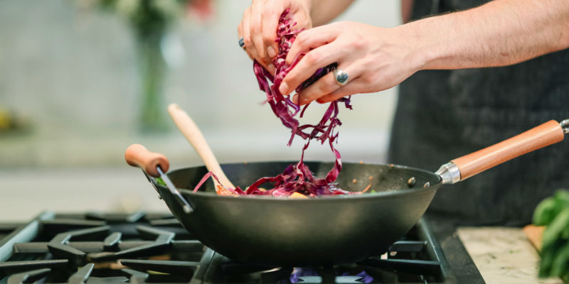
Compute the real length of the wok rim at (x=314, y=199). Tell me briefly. 0.278 m end to end.
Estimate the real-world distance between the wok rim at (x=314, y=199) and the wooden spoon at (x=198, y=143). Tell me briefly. Somewhere around 0.315 m.
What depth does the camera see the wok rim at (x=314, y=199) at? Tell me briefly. Roughly 0.683 m from the viewpoint.
